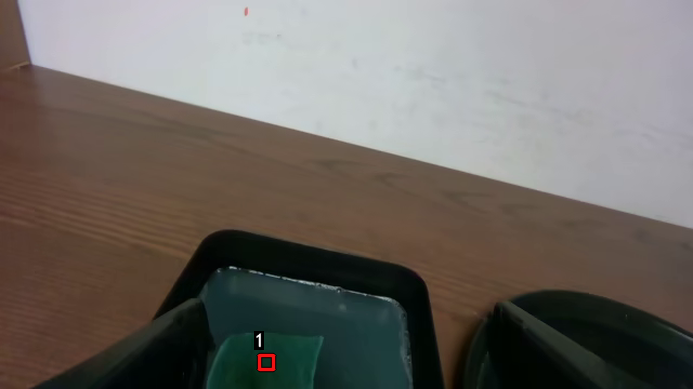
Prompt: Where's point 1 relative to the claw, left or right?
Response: left

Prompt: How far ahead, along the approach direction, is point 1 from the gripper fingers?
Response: around 80 mm

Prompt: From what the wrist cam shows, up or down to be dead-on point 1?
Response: down

